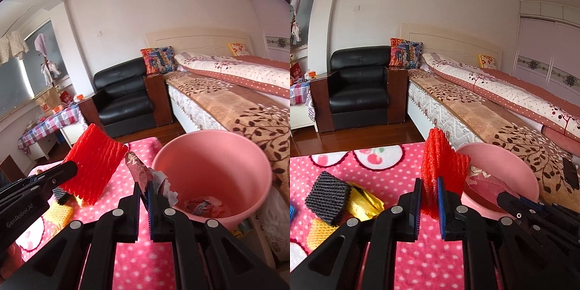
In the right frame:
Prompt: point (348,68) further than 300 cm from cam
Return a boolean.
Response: false

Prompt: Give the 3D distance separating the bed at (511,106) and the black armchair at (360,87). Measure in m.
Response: Approximately 1.288 m.

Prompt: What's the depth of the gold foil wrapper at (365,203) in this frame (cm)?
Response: The gold foil wrapper at (365,203) sits about 19.6 cm away.

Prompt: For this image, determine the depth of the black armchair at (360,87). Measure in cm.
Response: Around 119.7 cm.

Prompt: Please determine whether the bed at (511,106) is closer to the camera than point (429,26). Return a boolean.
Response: true

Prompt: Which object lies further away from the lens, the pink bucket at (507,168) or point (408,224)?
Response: The pink bucket at (507,168) is further away.

